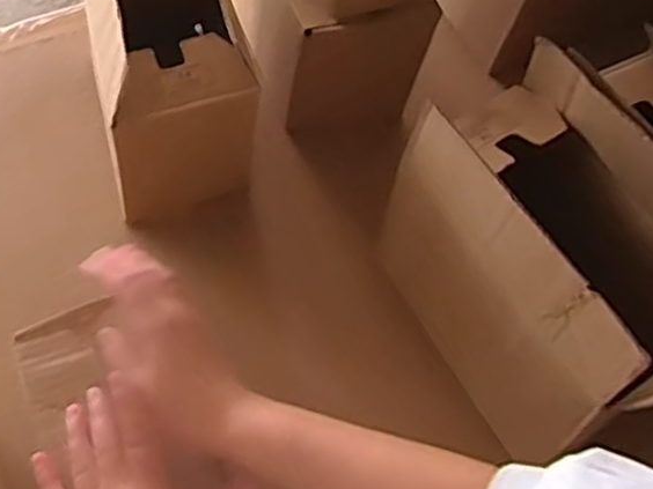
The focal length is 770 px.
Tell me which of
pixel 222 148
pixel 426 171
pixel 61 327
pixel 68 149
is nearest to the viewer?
pixel 61 327

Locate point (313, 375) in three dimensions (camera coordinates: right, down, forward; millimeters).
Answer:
(-16, 108, 678)

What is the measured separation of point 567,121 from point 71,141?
48.5cm

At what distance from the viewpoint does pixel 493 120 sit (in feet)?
2.081

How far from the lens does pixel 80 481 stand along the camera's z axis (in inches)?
18.92

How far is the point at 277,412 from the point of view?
0.475 meters

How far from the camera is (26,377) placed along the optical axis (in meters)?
0.522

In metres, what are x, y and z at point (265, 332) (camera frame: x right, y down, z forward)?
(-0.058, 0.076, 0.696)

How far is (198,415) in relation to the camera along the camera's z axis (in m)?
0.464

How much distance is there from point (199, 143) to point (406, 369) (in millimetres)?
261

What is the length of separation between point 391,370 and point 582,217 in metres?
0.206

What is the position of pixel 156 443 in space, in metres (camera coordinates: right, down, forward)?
(-0.105, 0.120, 0.475)

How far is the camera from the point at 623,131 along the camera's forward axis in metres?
0.594

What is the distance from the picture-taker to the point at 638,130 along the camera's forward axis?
0.582 metres

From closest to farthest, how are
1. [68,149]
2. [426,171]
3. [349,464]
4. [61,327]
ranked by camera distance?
[349,464]
[61,327]
[426,171]
[68,149]

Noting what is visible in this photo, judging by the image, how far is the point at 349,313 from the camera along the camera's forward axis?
0.701 metres

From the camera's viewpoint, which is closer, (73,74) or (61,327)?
(61,327)

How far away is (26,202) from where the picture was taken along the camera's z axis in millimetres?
763

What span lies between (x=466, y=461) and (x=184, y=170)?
0.341m

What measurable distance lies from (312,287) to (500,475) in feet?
0.952

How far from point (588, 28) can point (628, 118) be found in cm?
30.8

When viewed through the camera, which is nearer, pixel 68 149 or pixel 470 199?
pixel 470 199
